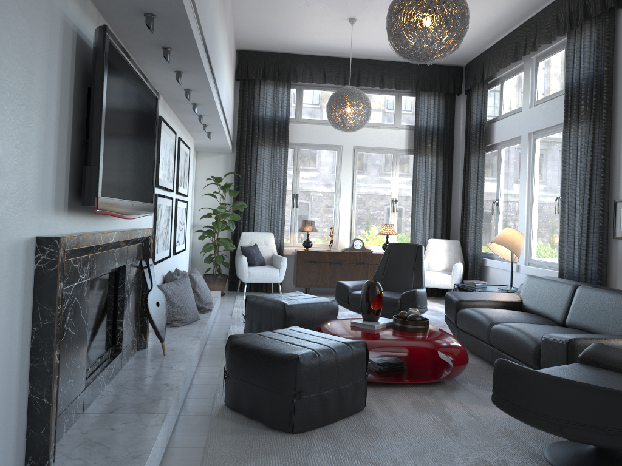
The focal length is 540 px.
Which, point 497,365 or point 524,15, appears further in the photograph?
point 524,15

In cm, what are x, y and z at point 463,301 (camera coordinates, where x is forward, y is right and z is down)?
(446, 126, 74)

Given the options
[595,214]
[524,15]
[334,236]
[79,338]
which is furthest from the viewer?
[334,236]

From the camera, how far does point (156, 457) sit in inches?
80.4

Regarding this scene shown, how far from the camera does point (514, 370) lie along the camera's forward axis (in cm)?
223

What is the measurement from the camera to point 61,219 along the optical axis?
2.01m

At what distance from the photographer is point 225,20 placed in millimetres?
4919

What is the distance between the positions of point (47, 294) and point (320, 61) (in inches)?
243

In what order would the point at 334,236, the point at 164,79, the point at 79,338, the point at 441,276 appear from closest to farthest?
the point at 79,338, the point at 164,79, the point at 441,276, the point at 334,236

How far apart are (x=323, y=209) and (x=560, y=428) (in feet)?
18.5

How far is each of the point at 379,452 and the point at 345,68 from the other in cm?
592

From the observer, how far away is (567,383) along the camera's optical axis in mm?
2079

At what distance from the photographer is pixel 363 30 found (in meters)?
6.42

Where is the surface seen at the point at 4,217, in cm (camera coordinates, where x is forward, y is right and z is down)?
(155, -88, 2)

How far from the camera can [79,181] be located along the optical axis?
2198 millimetres

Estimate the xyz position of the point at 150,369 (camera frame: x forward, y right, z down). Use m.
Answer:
(2.96, -0.88, 0.87)

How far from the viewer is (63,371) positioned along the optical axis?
6.58ft

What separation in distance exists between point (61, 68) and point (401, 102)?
6.25 meters

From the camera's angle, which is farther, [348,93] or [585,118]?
[348,93]

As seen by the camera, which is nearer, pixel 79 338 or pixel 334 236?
pixel 79 338

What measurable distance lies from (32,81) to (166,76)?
1.78 metres

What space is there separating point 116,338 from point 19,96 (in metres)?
1.69

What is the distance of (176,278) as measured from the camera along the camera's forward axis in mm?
4459
